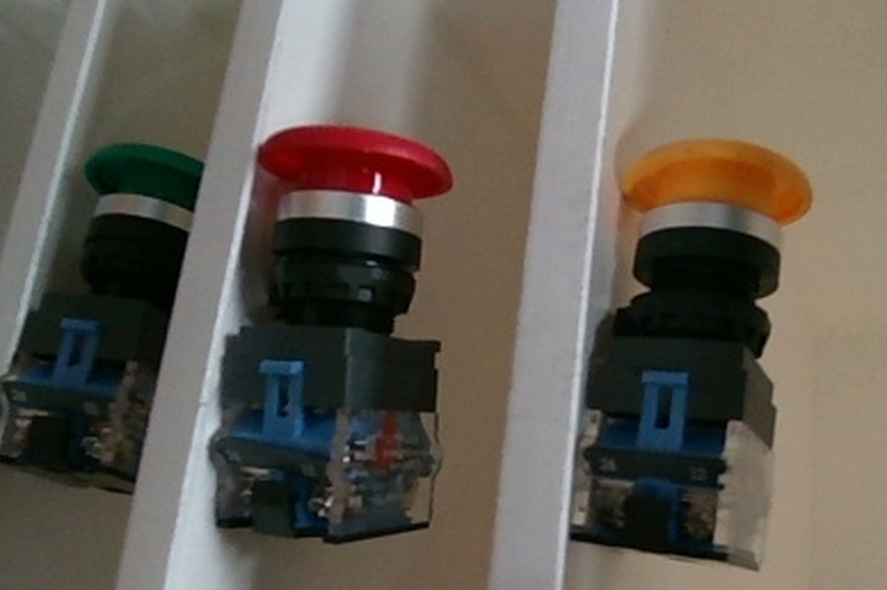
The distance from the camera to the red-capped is 16.5 cm.
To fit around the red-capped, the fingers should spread 1.1 cm.
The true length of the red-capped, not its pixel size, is 3.6 cm.
